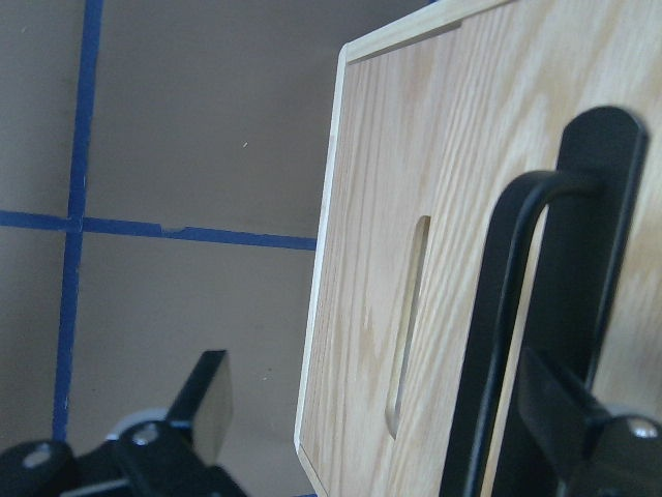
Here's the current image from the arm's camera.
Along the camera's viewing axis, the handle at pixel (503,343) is fourteen centimetres out.
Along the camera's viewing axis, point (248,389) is thirty-nine centimetres out.
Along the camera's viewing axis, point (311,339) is thirty-eight centimetres out.
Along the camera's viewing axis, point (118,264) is thirty-three centimetres out.
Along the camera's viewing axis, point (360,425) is thirty centimetres out.
